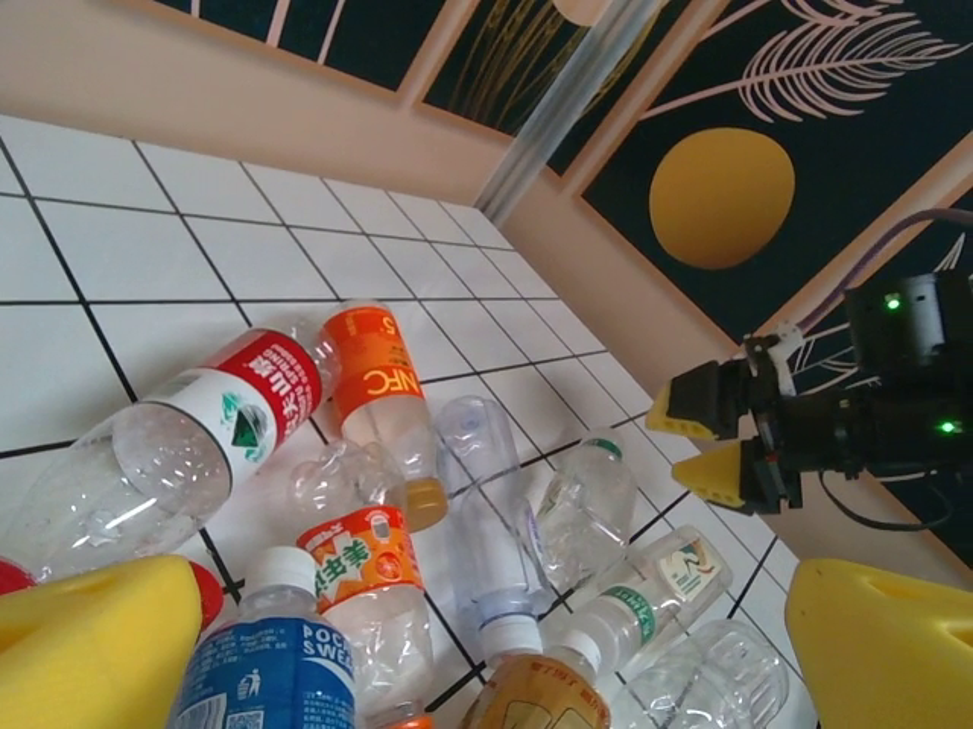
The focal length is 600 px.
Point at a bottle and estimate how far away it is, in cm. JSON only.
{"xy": [380, 403], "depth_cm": 37.3}
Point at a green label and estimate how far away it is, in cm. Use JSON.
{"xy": [636, 603], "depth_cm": 37.9}
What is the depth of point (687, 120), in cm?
77.7
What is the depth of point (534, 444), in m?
0.53
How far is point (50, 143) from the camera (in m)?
0.44
